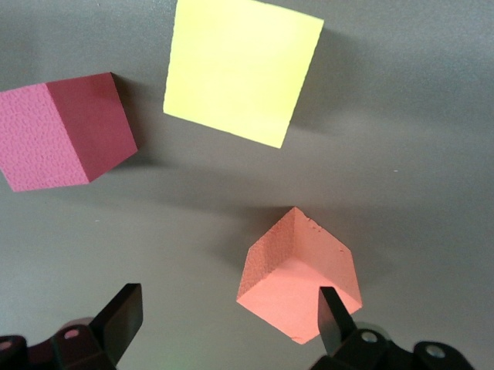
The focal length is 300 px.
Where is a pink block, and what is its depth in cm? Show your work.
Location: (65, 134)
Edge pixels: (55, 81), (72, 184)
Span in the image = √((72 - 55)² + (184 - 81)²) = 104 px
Physical span ≈ 5.9 cm
Distance = focal length × physical span / span in the image = 300 × 5.9 / 104 = 17.0 cm
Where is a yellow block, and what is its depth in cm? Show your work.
Location: (242, 53)
Edge pixels: (171, 44), (302, 84)
Span in the image = √((302 - 171)² + (84 - 44)²) = 137 px
Physical span ≈ 6.3 cm
Distance = focal length × physical span / span in the image = 300 × 6.3 / 137 = 13.8 cm
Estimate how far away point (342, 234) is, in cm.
23.9
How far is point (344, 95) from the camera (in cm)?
19.1
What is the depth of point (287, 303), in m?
0.201
